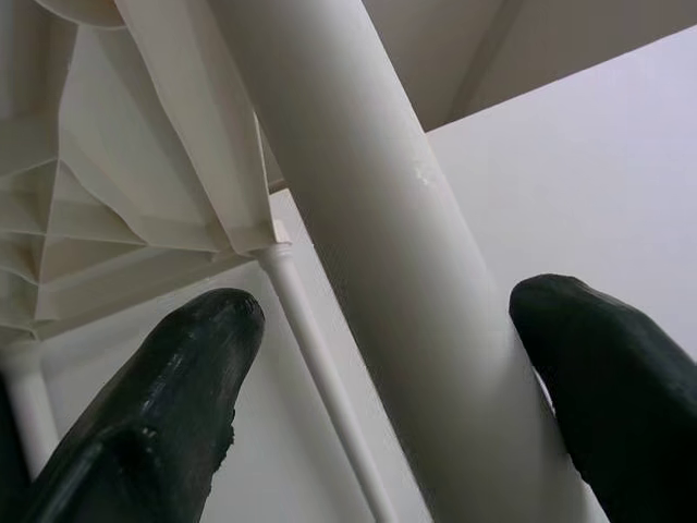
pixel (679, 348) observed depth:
6.9 centimetres
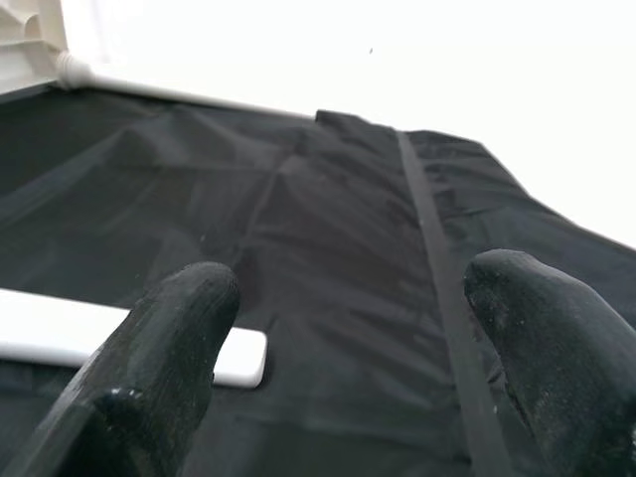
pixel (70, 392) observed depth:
5.8 centimetres
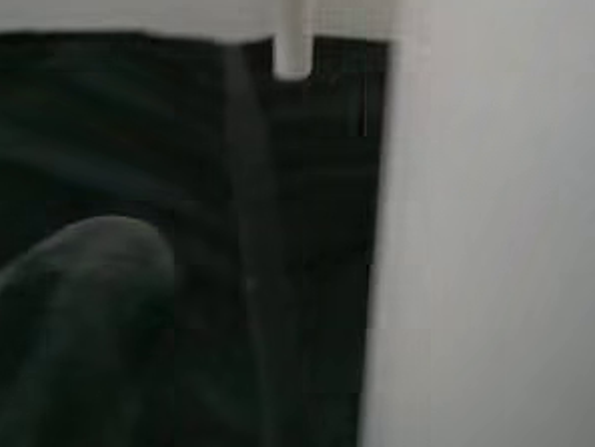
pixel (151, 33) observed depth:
59.5 centimetres
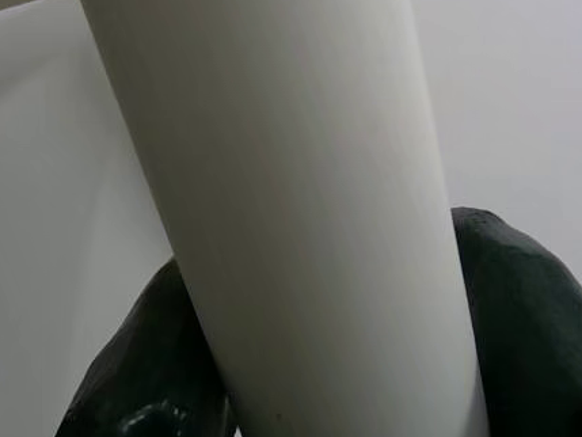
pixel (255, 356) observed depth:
6.4 centimetres
